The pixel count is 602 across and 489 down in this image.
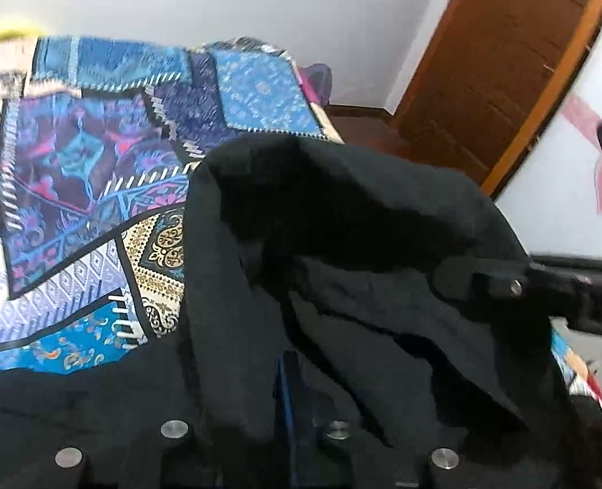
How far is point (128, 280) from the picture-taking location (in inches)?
9.01

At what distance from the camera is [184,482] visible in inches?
2.33

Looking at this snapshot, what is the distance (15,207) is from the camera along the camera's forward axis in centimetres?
24.5

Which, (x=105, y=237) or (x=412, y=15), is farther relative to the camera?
(x=412, y=15)

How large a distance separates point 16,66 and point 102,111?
6.64 inches

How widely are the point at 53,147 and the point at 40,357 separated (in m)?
0.232

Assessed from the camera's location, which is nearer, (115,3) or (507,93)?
(115,3)

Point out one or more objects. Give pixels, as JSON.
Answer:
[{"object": "wooden door", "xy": [512, 35]}]

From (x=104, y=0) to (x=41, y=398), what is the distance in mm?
1241

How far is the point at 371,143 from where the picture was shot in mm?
1912

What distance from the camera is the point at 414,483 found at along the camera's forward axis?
0.201 ft

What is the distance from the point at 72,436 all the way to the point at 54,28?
1248mm

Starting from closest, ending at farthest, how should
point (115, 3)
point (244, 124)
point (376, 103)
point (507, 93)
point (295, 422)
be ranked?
1. point (295, 422)
2. point (244, 124)
3. point (115, 3)
4. point (507, 93)
5. point (376, 103)

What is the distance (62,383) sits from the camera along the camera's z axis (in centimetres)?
16.9

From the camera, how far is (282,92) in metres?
0.606

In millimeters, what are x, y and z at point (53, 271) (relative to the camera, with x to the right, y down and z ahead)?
(-204, 19, 235)

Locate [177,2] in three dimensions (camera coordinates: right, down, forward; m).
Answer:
(-0.413, -0.905, 0.993)

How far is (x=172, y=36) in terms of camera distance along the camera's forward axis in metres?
1.098
